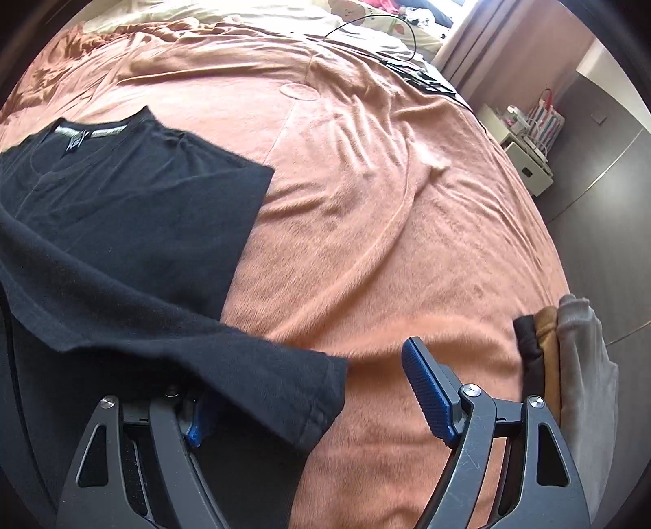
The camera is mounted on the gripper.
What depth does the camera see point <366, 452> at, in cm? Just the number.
13.6
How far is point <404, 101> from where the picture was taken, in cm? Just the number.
33.5
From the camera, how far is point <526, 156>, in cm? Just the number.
79.9
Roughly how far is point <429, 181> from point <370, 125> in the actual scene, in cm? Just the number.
11.0
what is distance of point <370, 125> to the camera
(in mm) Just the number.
302
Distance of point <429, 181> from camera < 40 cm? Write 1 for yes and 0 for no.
1
